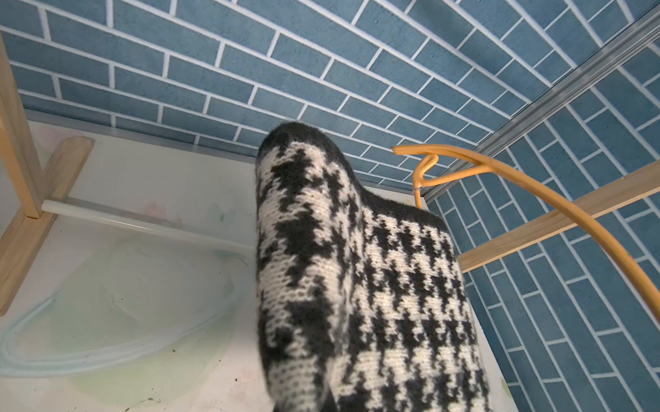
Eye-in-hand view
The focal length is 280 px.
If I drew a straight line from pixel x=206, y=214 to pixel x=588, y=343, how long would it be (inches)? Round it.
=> 29
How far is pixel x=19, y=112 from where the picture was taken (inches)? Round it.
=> 8
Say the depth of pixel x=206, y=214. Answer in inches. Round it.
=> 16
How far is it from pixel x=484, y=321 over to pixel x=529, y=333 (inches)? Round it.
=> 4
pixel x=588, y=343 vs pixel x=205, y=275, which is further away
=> pixel x=588, y=343
